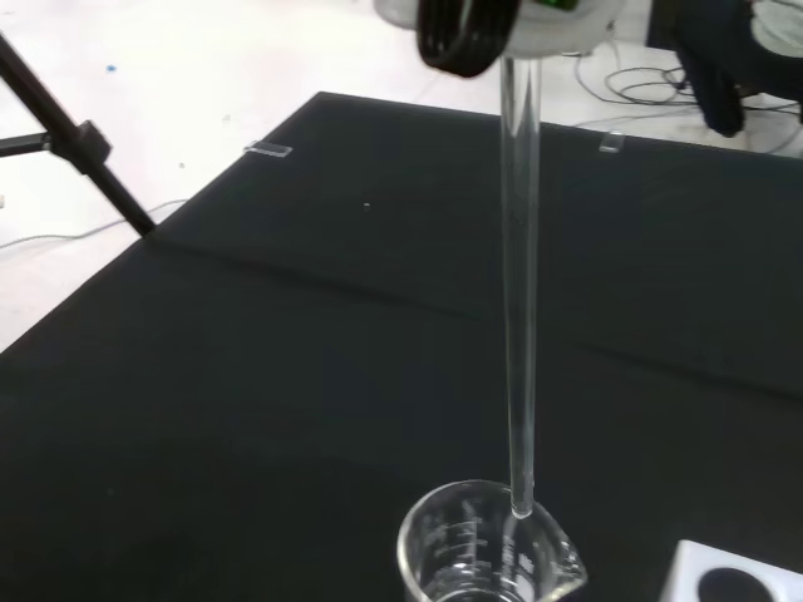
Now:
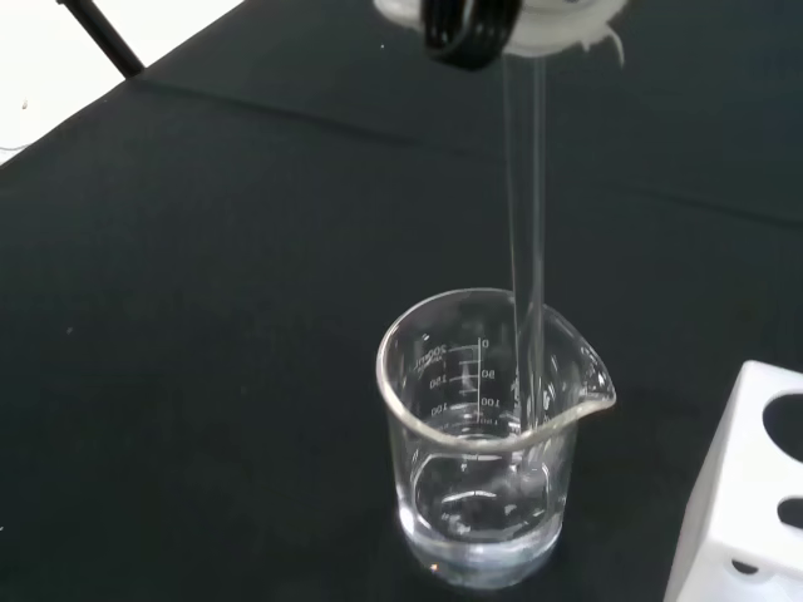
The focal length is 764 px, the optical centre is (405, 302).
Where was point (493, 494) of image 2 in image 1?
out of view
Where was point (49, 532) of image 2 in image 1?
out of view
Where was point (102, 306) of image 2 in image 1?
[136, 466]
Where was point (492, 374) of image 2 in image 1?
[485, 543]
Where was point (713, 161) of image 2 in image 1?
[654, 322]
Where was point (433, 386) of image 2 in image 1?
[437, 554]
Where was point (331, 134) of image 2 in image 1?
[328, 294]
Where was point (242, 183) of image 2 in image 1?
[252, 343]
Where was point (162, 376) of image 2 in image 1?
[194, 534]
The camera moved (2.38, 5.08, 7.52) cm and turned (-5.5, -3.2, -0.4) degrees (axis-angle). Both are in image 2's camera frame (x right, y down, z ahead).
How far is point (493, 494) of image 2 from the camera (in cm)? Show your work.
Same point in image 1: out of view, so can't triangulate
Depth: about 24.3 cm
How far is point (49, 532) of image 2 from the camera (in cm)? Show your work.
Same point in image 1: out of view, so can't triangulate
Depth: about 31.8 cm
